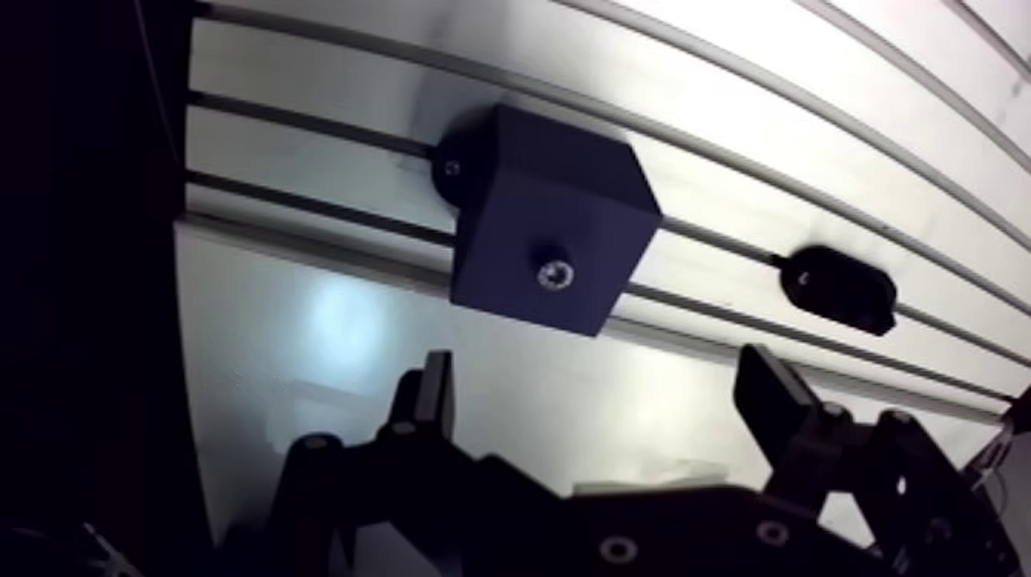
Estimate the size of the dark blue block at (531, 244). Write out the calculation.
True span ≈ 9.7 cm
Edges: (513, 319), (561, 124)
Apparent span = √((561 − 513)² + (319 − 124)²) = 201 px
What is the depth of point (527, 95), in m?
0.279
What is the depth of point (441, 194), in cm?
30.0
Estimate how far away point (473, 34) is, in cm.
25.8
